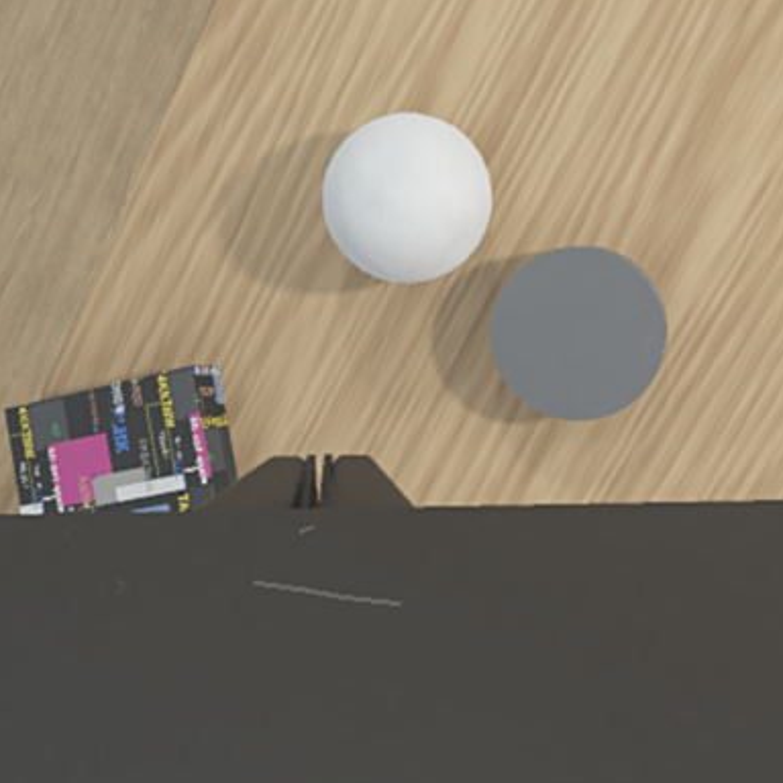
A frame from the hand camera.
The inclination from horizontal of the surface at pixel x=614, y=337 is 0 deg.
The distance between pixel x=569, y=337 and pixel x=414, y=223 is 6.7 centimetres.
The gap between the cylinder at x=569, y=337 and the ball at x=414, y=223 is 1.5 centimetres.
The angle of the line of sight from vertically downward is 19 deg.
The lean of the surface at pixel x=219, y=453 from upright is 0 deg.
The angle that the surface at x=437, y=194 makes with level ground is 35 deg.
